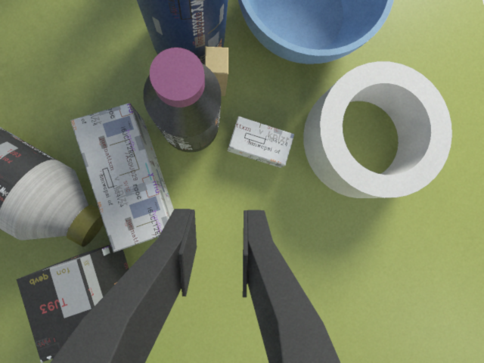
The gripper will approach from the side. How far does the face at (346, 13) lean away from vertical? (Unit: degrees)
41
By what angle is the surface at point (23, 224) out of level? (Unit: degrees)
45
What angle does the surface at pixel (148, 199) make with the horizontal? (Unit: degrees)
0
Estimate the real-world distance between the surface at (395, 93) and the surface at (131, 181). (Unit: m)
0.231
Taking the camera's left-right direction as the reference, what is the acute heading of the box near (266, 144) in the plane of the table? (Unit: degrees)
17
